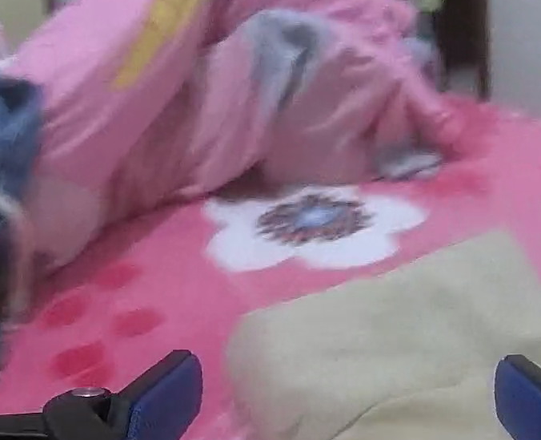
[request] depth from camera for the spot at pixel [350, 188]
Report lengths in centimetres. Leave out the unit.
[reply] 68.6
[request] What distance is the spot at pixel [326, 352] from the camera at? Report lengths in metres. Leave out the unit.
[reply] 0.327
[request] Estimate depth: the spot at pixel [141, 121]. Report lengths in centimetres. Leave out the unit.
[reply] 64.0
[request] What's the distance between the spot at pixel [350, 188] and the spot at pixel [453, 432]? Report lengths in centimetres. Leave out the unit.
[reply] 45.4
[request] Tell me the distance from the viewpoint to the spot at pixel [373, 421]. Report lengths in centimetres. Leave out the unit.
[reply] 27.0
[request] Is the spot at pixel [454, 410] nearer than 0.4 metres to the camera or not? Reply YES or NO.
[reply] YES.
